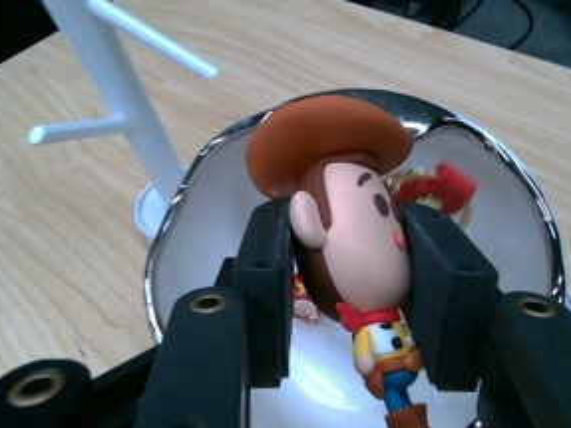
**Please determine whether the surface at x=12, y=235 is closer to the camera than the surface at x=484, y=184. Return JSON.**
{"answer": false}

**Give me the depth of the shiny metal bowl near x=528, y=202. Measure in centimeters. Return JSON.**
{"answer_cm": 12.3}

**From the camera, how far is the surface at x=140, y=58, in centimeters? Return JSON.**
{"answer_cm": 39.9}

**The surface at x=566, y=36 is further than the surface at x=281, y=309 by how much, in centimeters? Return JSON.**
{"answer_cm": 124.4}

**How far away from the viewer does the surface at x=265, y=357 sit, in centimeters? Return JSON.**
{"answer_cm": 7.8}

**The surface at x=498, y=219 is less than 7 centimeters from camera, true? Return JSON.**
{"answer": false}

